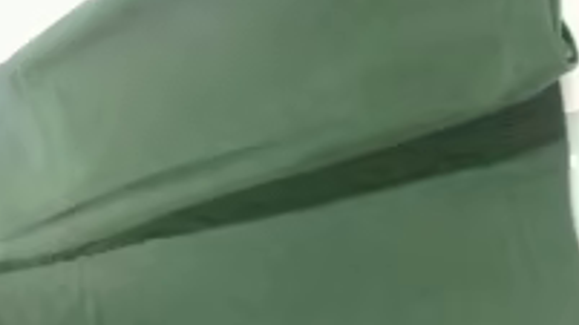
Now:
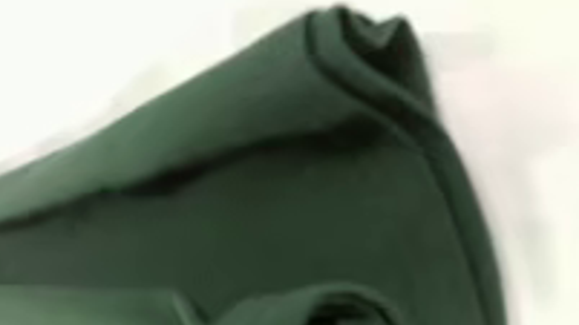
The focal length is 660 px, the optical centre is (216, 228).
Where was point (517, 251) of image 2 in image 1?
out of view
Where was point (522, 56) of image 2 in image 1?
out of view
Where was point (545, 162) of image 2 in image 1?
out of view
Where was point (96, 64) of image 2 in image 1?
out of view
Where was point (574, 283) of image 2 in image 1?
out of view
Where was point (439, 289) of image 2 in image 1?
out of view
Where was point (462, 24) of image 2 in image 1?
out of view
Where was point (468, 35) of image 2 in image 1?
out of view
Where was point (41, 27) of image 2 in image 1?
out of view
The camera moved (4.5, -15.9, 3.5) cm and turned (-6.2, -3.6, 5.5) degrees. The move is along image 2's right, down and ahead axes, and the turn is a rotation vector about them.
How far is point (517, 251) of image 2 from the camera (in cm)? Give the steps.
In image 1: out of view, so can't triangulate
Estimated depth ≈ 16.6 cm
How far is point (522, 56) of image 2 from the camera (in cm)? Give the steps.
In image 1: out of view, so can't triangulate
Estimated depth ≈ 15.2 cm
